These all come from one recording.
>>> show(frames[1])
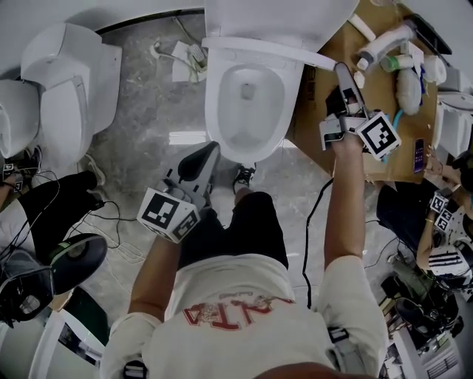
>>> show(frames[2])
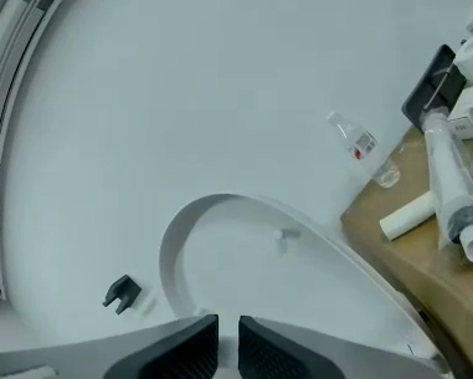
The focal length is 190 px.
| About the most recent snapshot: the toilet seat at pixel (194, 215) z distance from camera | 0.358 metres |
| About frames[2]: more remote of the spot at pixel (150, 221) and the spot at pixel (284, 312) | The spot at pixel (150, 221) |
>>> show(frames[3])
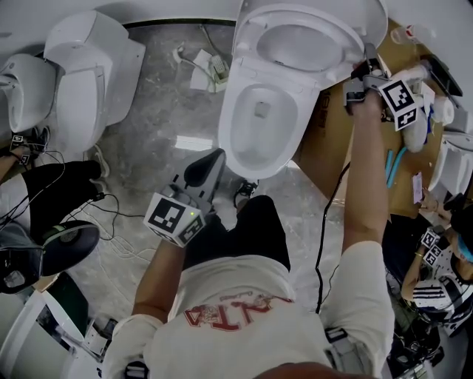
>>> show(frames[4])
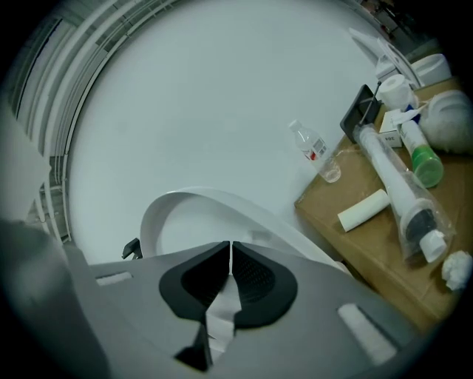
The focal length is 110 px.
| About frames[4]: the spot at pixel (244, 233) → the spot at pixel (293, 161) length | 0.324 metres |
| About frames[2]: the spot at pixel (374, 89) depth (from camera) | 0.447 metres |
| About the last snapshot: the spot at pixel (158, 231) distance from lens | 0.216 metres |
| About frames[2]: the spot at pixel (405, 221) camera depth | 0.242 metres |
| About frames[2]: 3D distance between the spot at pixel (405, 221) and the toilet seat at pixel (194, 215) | 0.376 metres |
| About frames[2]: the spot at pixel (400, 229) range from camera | 0.246 metres |
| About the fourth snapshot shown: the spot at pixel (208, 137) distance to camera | 0.383 metres |
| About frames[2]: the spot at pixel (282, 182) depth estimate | 0.533 metres |
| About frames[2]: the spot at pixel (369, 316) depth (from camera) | 0.227 metres |
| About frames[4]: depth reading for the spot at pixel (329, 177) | 0.292 metres |
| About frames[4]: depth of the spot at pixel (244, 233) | 0.160 metres |
